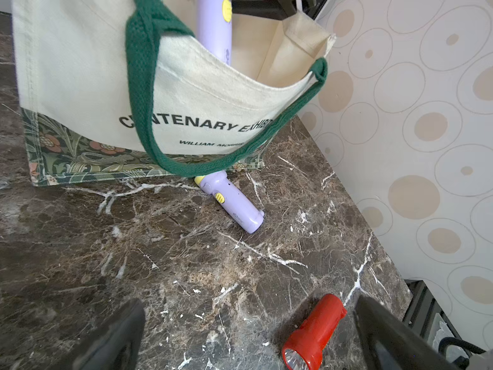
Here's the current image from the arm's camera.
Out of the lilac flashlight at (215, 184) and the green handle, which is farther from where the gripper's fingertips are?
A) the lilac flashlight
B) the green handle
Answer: A
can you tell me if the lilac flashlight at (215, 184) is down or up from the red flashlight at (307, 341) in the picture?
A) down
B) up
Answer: B
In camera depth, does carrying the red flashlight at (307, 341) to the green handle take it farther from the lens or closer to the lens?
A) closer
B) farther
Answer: A
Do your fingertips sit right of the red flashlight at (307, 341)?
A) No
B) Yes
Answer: A
